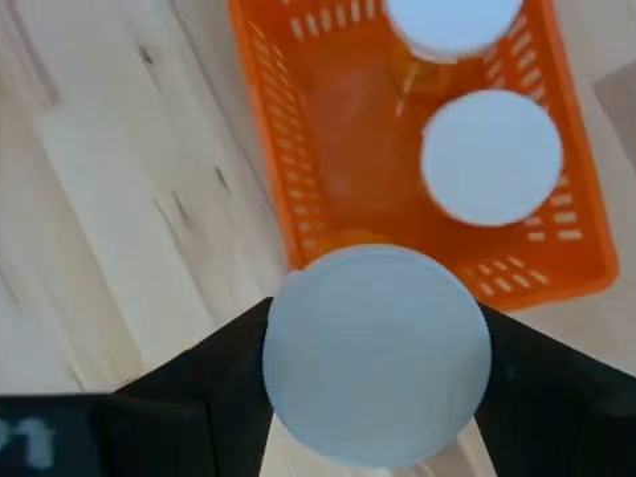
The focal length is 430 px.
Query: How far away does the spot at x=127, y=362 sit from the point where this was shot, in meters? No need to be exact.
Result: 0.23 meters
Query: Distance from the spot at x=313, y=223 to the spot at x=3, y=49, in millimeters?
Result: 201 millimeters
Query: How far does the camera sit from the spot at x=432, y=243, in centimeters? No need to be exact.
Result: 21 centimeters
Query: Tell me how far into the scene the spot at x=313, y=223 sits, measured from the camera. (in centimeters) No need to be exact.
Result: 19 centimeters
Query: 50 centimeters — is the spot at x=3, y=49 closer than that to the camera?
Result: yes
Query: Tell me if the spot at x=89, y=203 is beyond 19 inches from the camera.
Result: no
